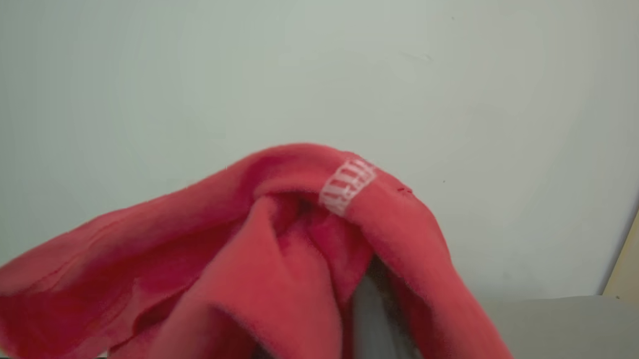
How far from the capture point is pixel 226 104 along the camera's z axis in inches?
24.41

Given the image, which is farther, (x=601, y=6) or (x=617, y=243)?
(x=617, y=243)

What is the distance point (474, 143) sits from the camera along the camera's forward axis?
0.725 m

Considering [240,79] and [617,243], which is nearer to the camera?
[240,79]

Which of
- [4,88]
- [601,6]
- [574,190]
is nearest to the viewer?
[4,88]

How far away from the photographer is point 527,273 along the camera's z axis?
87.3 cm

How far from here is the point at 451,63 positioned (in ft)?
2.178

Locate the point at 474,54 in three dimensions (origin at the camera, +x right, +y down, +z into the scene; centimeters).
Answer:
(35.0, -28.7, 66.4)

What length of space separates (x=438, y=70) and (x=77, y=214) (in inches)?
32.07

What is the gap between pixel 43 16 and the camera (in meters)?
0.534

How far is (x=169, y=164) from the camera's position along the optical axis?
630 mm

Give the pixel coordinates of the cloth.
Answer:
(270,262)

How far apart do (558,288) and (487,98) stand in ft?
2.371

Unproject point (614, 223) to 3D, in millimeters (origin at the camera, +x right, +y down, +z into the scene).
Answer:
(970, 144, 889)

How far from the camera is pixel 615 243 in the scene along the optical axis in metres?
0.914

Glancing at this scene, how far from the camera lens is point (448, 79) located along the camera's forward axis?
67.3cm

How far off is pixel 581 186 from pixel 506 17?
1.788ft

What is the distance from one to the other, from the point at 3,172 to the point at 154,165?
0.881ft
